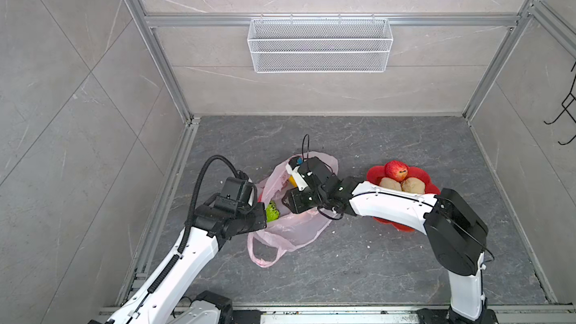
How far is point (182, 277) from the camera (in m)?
0.47
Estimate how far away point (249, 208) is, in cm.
73.3
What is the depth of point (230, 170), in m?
0.71
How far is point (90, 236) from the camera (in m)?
0.74
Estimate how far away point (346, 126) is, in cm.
120.0
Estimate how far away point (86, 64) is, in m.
0.73
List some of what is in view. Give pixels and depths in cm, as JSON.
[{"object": "white wire mesh basket", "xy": [273, 47], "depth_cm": 90.8}]
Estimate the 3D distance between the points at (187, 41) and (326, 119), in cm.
58.8
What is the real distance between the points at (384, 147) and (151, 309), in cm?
89.1
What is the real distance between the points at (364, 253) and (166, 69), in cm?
91.8
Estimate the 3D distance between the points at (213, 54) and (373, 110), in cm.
67.1
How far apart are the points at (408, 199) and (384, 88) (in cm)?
69.7
